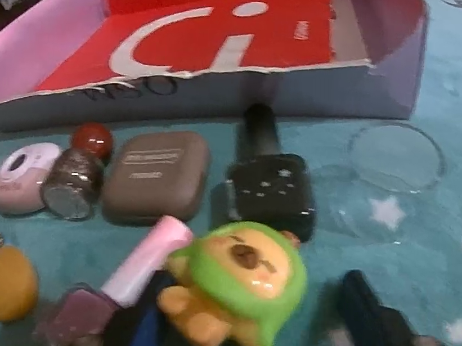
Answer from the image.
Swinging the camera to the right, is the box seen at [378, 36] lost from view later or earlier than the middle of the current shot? Later.
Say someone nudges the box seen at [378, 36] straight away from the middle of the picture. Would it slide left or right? Right.
